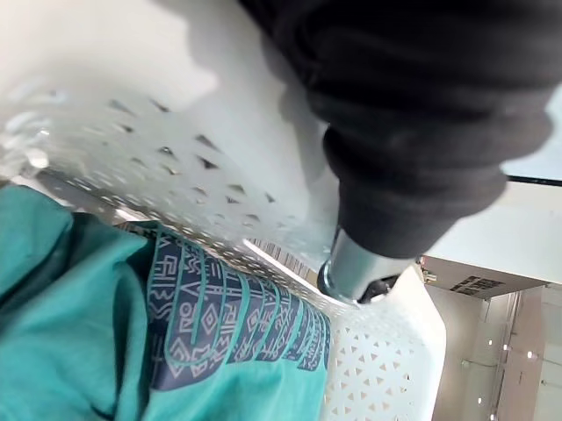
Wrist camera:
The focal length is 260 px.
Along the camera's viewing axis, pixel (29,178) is 118 millimeters out.
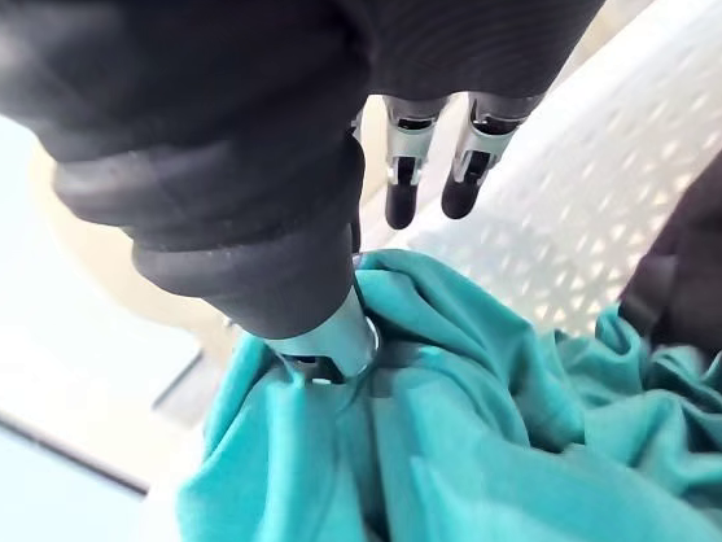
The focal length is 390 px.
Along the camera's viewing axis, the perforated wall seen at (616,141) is 199 millimeters out.
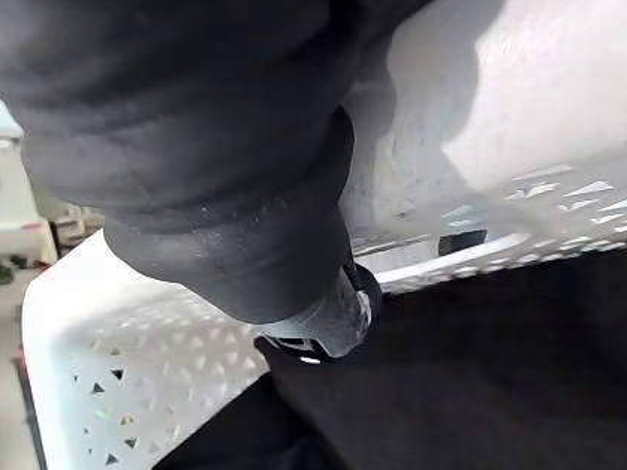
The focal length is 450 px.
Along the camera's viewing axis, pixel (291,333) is 95 millimeters out.
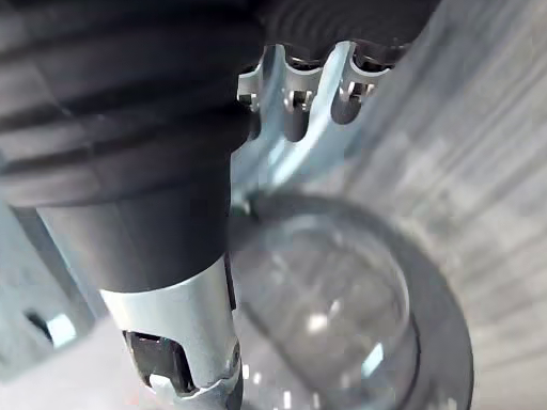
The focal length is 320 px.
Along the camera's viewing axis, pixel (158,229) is 61 millimeters out.
